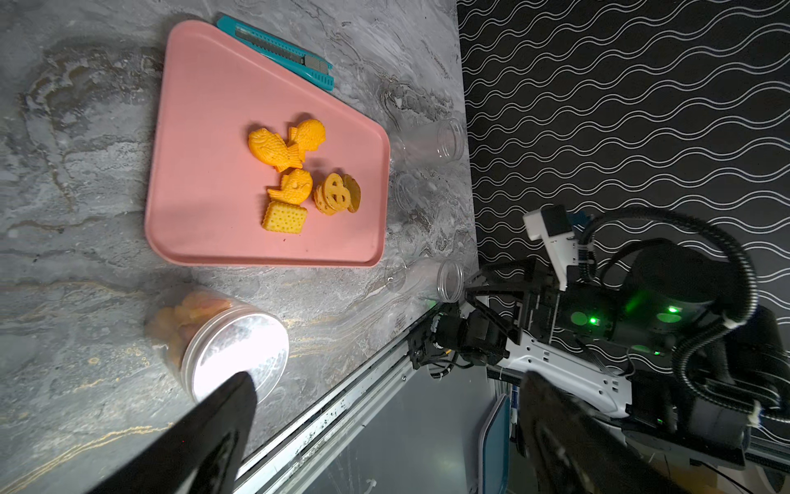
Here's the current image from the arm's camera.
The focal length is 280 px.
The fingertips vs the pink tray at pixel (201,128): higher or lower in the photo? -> The fingertips are lower in the photo.
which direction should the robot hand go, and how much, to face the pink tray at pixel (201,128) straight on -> About 7.2 in to the left and 2.0 in up.
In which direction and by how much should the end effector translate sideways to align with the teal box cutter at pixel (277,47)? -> Roughly 5.1 in to the left for the teal box cutter at pixel (277,47).
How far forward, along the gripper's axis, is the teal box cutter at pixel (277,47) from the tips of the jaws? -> 12.5 in.
